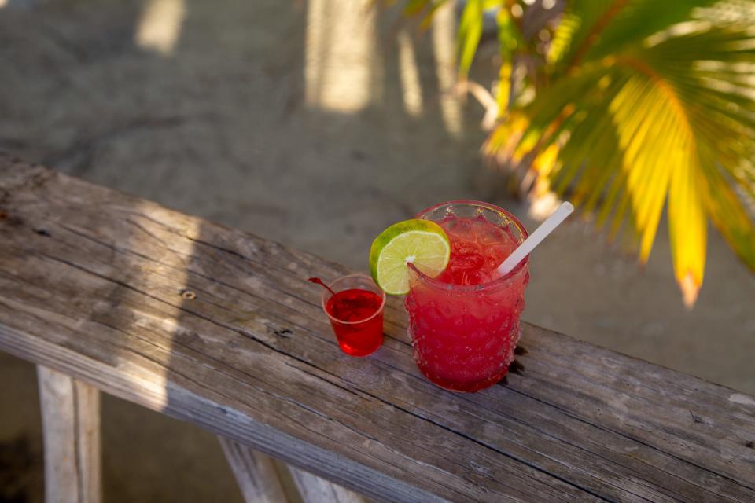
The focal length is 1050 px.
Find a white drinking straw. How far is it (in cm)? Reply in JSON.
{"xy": [535, 237], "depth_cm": 66.0}
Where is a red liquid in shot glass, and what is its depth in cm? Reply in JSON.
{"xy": [356, 321], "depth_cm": 75.1}
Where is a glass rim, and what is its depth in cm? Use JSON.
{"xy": [482, 285], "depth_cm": 67.7}
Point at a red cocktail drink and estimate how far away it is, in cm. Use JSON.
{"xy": [469, 299], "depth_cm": 69.0}
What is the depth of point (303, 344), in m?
0.780
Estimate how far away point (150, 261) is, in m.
0.851
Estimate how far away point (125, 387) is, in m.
0.771
